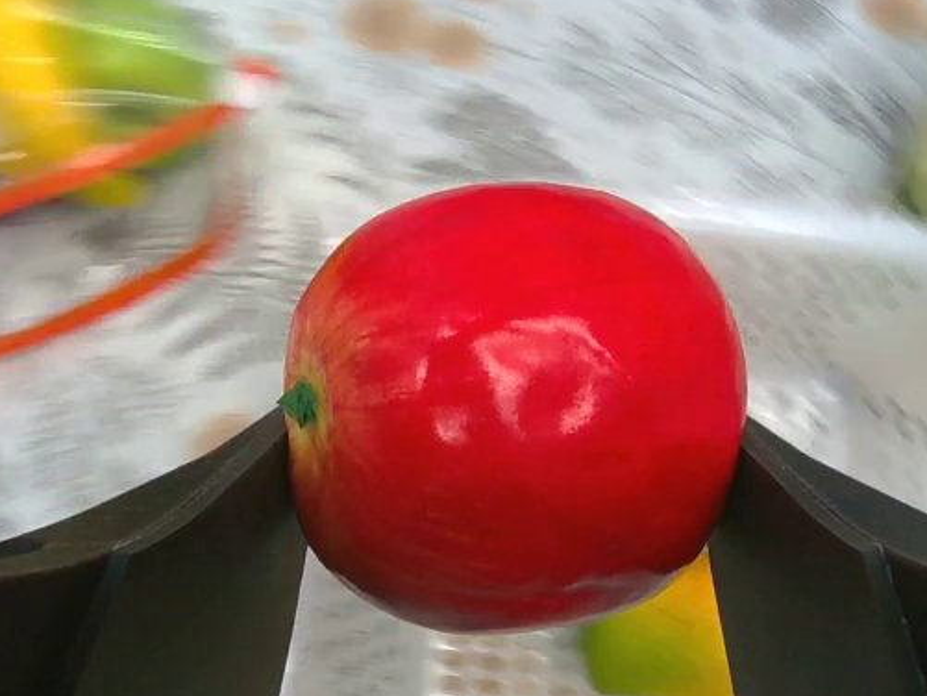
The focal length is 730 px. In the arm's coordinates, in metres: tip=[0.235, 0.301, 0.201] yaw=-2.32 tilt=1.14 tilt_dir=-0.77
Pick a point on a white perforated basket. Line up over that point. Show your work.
White perforated basket: pixel (918, 361)
Where the gripper would land: (511, 418)
Offset right in the image ≈ 0.170 m
Offset up in the image ≈ 0.043 m
Image right, in the arm's axes = (cos(yaw), sin(yaw)) = (cos(-2.32), sin(-2.32)) = (-0.681, -0.732)
Image up, in the arm's axes = (-sin(yaw), cos(yaw)) = (0.732, -0.681)
Move = offset right × image right + offset up × image up = 0.170 × (-0.681, -0.732) + 0.043 × (0.732, -0.681) = (-0.084, -0.154) m
Goal = tip + move = (0.235, 0.301) + (-0.084, -0.154) = (0.151, 0.147) m
Distance to move = √((-0.084)² + (-0.154)²) = 0.175 m
Lined up already (within 0.02 m)? 0.175 ≥ 0.02, so no
